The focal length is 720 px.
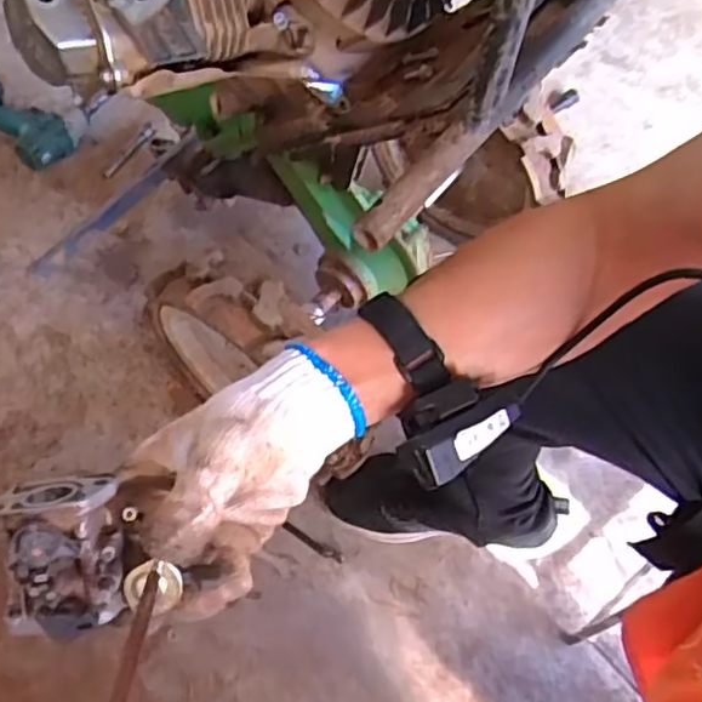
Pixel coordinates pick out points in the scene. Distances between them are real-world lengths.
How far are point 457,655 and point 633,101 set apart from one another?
97.2 centimetres

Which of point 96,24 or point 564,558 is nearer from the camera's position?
point 96,24

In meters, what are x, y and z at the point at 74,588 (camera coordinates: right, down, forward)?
(-0.119, 0.102, 0.308)

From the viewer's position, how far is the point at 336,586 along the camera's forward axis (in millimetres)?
874

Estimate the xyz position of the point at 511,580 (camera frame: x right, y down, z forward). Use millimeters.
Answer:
(191, 274, 882)

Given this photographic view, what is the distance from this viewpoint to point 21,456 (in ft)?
3.149

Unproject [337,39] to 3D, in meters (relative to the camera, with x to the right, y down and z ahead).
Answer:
(-0.011, -0.249, 0.571)

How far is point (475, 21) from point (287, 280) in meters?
0.614

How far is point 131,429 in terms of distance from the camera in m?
0.975

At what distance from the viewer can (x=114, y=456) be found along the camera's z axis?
3.134ft

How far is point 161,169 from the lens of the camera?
997 mm

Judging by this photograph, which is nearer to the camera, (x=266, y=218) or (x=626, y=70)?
(x=266, y=218)

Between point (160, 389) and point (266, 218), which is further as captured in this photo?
point (266, 218)

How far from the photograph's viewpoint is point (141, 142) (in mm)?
1214

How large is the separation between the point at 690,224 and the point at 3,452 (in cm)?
88.8

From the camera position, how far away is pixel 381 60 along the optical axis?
60.0 centimetres

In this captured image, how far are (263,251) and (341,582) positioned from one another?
52.7 cm

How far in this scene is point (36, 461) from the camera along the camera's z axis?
934 millimetres

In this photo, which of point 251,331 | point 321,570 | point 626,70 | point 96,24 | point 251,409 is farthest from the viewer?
point 626,70

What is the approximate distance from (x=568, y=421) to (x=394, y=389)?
163mm

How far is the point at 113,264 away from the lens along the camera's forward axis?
3.724 ft

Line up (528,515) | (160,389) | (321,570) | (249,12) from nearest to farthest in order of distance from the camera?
(249,12), (528,515), (321,570), (160,389)

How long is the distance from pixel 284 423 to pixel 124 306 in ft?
2.574
